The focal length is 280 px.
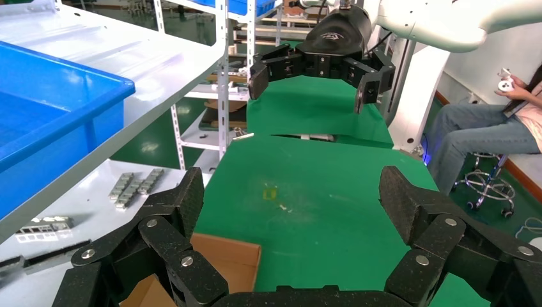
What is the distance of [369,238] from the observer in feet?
1.936

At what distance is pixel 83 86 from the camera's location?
0.362 meters

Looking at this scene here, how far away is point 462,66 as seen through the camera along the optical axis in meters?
3.206

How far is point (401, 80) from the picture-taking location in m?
1.762

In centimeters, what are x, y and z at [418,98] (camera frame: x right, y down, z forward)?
(97.2, -38.4, 182.4)

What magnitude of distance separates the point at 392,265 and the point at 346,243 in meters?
0.095

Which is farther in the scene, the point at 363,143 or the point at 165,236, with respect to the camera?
the point at 363,143

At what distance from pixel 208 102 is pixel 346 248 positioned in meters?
1.866

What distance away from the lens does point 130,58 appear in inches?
23.25

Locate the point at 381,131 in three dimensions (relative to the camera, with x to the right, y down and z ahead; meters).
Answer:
(0.538, -0.125, 1.361)

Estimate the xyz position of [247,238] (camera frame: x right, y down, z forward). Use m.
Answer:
(-0.050, 0.169, 0.577)

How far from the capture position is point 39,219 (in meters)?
0.716

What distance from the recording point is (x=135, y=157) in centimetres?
215.8

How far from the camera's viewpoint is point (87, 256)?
0.300 ft

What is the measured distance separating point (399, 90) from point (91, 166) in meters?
1.868

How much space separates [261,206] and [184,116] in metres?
2.277

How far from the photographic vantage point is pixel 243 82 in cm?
162.4

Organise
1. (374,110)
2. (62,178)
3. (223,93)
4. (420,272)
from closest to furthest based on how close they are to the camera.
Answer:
(420,272), (62,178), (223,93), (374,110)

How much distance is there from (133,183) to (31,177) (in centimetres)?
63.7

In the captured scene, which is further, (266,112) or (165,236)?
(266,112)

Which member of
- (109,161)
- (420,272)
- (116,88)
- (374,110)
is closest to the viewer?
(420,272)

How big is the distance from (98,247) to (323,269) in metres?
0.493
